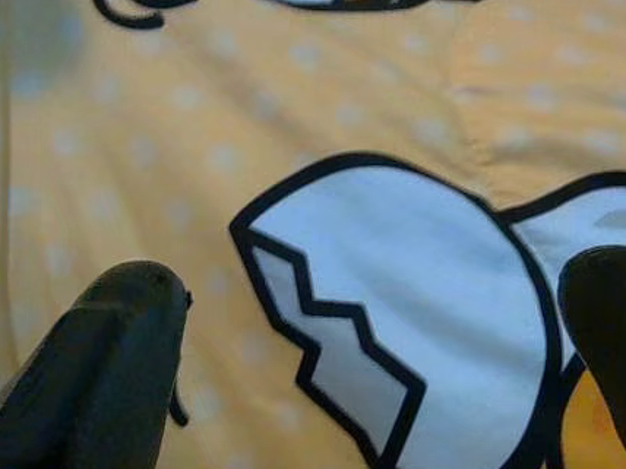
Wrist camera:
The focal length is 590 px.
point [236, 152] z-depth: 0.245 metres
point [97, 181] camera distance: 0.243 metres
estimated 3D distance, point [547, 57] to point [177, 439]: 0.230 metres
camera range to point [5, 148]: 0.251 metres
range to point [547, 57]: 0.273 metres
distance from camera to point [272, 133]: 0.249 metres
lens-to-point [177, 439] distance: 0.209 metres
